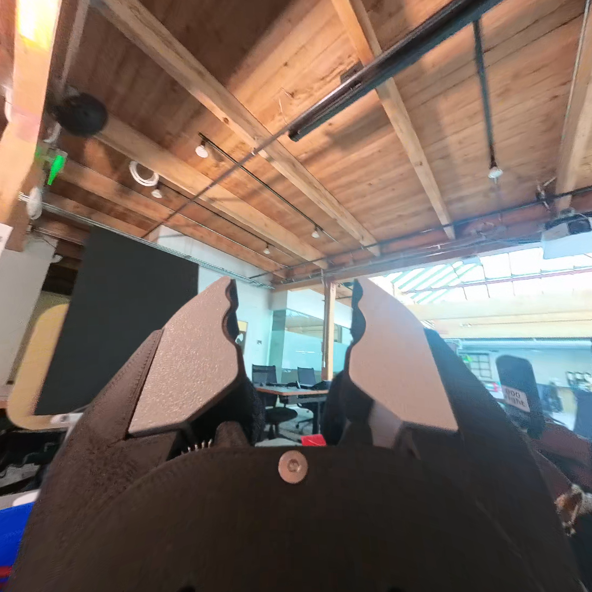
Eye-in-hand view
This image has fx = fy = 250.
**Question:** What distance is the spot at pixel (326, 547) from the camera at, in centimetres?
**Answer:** 4.0 centimetres

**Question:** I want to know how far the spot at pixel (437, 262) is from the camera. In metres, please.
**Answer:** 4.265 metres

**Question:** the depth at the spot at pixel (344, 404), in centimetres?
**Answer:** 7.9 centimetres

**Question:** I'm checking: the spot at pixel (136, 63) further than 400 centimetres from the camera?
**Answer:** no

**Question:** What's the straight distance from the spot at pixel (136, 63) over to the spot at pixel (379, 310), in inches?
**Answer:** 128.9 inches

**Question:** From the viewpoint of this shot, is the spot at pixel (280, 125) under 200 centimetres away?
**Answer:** no

